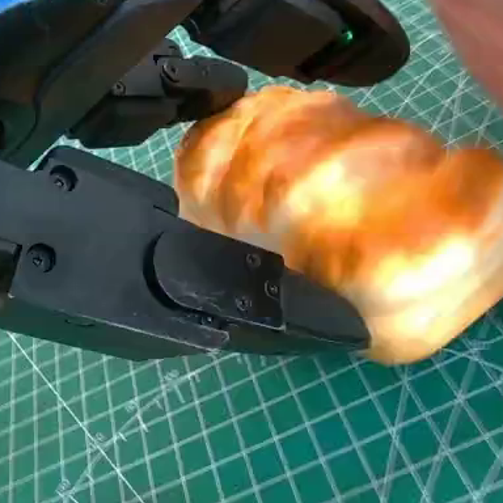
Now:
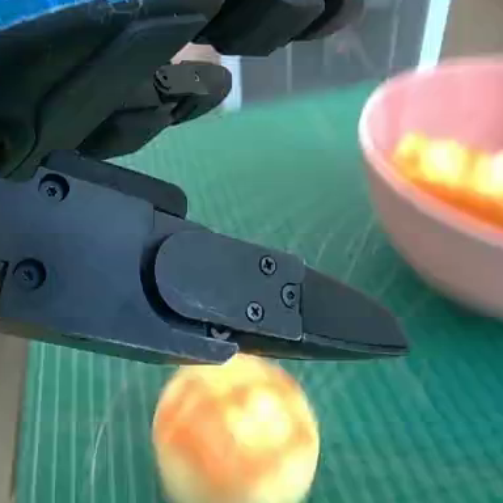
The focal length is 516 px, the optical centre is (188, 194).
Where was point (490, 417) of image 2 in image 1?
out of view
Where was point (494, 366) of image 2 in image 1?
out of view
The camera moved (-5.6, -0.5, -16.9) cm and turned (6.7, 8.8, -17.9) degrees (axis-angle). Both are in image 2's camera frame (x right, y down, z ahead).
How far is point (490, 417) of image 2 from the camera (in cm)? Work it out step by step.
In image 1: out of view, so can't triangulate
Estimated depth ≈ 24.9 cm
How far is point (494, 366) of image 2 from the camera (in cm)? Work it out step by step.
In image 1: out of view, so can't triangulate
Estimated depth ≈ 26.9 cm
